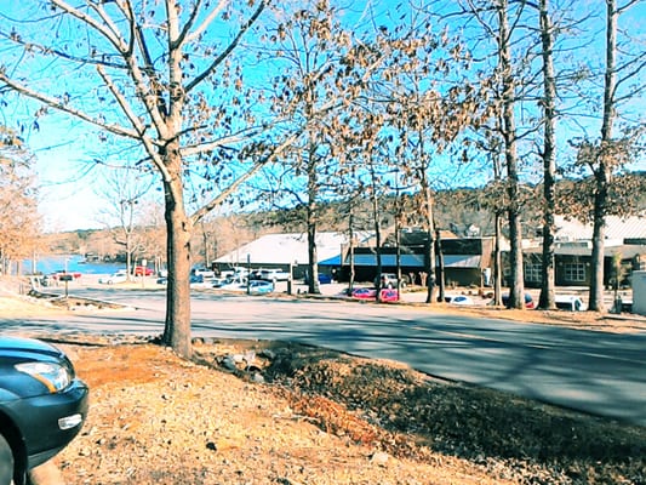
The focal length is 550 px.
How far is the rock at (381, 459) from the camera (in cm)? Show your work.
Endpoints: (370, 457), (390, 457)
Real size: about 17.2 cm
Size in pixels = 390 - 370 = 20 px
Distance = focal length * real size / size in pixels = 550 * 17.2 / 20 = 473.0 cm
